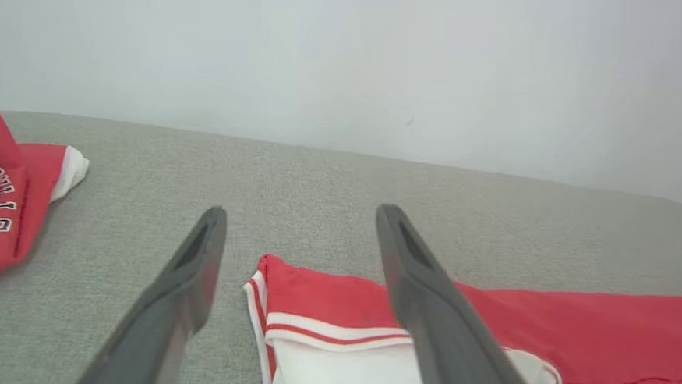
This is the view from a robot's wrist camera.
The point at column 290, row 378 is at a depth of 18 centimetres.
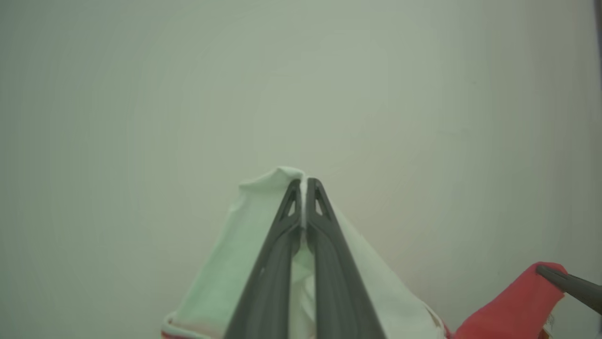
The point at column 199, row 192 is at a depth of 27 centimetres.
